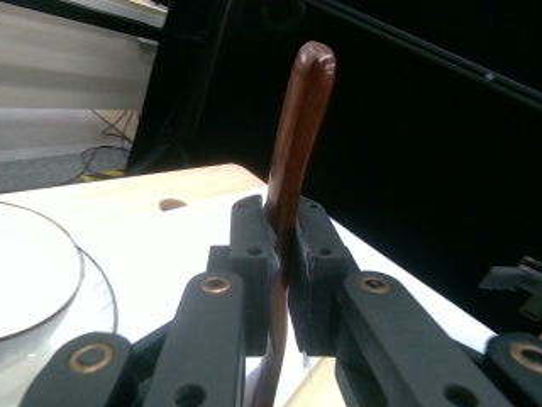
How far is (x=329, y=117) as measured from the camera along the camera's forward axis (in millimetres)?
1351

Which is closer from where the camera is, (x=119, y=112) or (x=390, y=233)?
(x=390, y=233)

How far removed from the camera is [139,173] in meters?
1.518

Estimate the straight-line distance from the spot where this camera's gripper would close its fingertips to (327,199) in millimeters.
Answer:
1316

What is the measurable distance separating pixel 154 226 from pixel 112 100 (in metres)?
1.548

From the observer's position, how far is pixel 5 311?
0.583ft

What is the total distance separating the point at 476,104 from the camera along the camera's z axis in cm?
112.0

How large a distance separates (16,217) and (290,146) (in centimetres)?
23.0

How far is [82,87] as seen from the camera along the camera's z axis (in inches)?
60.44

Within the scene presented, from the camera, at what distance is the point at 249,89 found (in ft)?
4.950

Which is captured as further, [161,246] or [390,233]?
[390,233]

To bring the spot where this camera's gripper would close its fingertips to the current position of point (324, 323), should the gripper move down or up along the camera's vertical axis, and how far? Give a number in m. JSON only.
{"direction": "down", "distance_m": 0.019}

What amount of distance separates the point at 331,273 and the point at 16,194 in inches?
16.36

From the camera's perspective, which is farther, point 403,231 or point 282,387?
point 403,231

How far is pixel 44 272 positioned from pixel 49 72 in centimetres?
148.5

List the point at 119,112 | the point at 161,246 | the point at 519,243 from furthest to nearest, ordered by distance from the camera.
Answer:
the point at 119,112, the point at 519,243, the point at 161,246

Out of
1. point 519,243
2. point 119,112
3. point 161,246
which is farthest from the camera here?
point 119,112

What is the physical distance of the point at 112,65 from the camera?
1602 mm

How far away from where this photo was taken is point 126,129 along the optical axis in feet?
6.555

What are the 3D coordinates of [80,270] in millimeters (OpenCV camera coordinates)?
(-119, 42, 220)

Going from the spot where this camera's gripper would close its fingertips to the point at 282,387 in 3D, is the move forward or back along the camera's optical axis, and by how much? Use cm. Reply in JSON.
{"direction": "forward", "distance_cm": 19.1}

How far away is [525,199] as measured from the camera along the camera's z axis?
1101 mm

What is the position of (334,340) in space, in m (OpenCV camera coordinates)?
(0.013, 0.029, 0.081)

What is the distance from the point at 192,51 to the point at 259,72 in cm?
28.0

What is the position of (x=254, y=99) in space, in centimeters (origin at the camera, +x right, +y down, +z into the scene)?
(-6.9, -42.6, 150.5)

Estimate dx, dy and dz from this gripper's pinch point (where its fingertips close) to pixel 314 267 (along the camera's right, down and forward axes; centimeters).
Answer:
(0.9, 0.6, -3.6)

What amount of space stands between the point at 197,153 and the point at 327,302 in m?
1.665
